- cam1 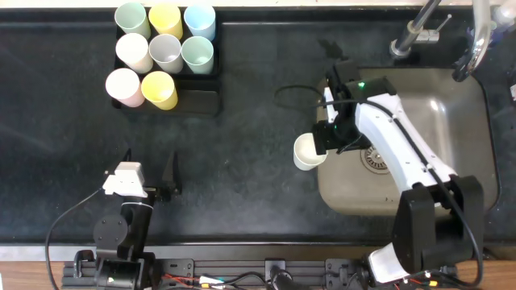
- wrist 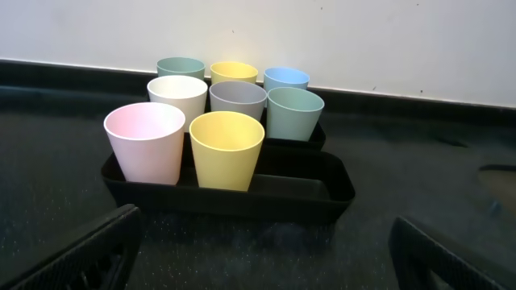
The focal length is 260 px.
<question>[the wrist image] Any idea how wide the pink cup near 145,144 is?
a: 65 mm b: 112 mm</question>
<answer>a</answer>
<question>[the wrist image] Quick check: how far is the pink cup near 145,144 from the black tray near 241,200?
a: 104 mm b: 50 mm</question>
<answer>a</answer>
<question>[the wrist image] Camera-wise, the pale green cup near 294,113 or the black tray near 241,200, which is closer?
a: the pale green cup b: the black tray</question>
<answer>b</answer>
